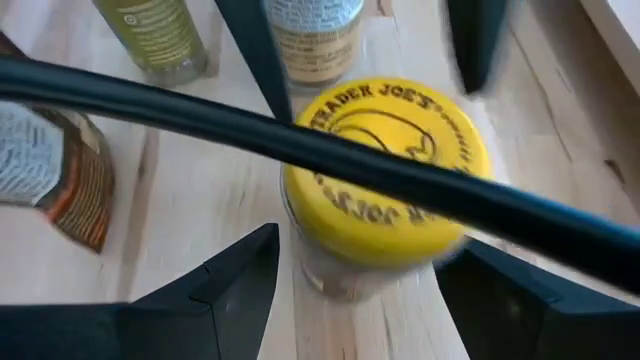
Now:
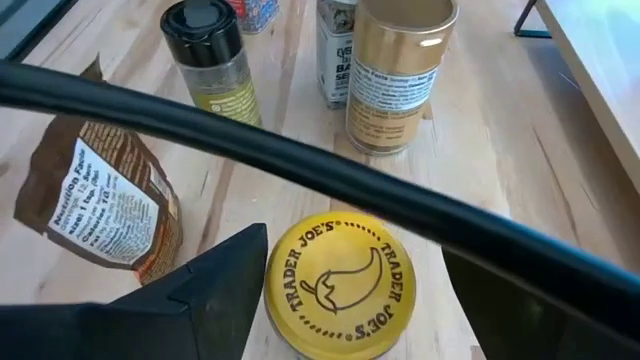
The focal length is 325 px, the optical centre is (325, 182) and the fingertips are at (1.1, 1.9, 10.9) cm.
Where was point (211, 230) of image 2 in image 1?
[148, 164]
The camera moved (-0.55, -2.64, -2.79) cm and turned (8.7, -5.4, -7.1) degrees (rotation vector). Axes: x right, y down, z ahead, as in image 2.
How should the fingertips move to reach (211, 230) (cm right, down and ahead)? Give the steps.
Same point in image 1: (148, 164)
Lens distortion: small
With the camera's turn undone = (148, 164) rotated by (-8.7, 5.4, 7.1) degrees = (186, 194)
Shift in y = 194 − 230 = -36 px
Pixels from centre = 194 − 182 = 12 px
Depth = (focal length × move down − pixels from centre × move ahead) / shift = (325 × (-2.64) − 12 × (-2.79)) / (-36) = (-858 − (-33.48)) / (-36) = -824.52 / (-36) = 22.9 cm
Right of the camera = (x − centre x) × depth / focal length = (211 − 325) × 22.9 / 325 = -8.0 cm
Down from the camera = (y − centre y) × depth / focal length = (230 − 182) × 22.9 / 325 = 3.4 cm
From the fingertips = (right, down, depth) − fingertips = (-8.0, 3.4, 22.9) − (1.1, 1.9, 10.9) = (-9.1, 1.5, 12.0) cm
Between the fingers? no
